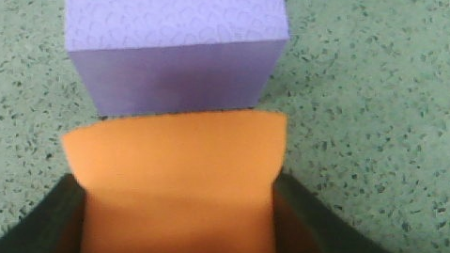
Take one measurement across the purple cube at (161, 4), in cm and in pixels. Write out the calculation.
True span ≈ 6.0 cm
Endpoints: (66, 4), (285, 4)
Span in pixels = 285 - 66 = 219 px
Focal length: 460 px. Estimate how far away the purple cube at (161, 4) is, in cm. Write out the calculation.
Distance from the camera = focal length * true span / span in pixels = 460 * 6.0 / 219 = 12.6 cm
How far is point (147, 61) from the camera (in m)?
0.13
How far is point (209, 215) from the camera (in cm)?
10.7
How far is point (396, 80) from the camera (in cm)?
18.3
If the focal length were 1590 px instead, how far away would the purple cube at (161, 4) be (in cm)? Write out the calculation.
Distance from the camera = focal length * true span / span in pixels = 1590 * 6.0 / 219 = 43.6 cm
